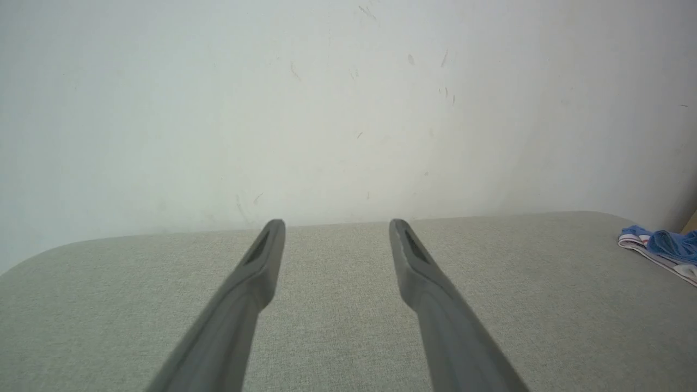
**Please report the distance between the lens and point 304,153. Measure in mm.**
521 mm

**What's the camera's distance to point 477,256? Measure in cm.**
36.0 cm

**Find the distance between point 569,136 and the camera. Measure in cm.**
60.0 cm

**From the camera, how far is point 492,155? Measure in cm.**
58.9 cm

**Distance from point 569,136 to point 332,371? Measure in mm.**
701 mm

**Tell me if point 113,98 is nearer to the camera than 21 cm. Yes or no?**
no

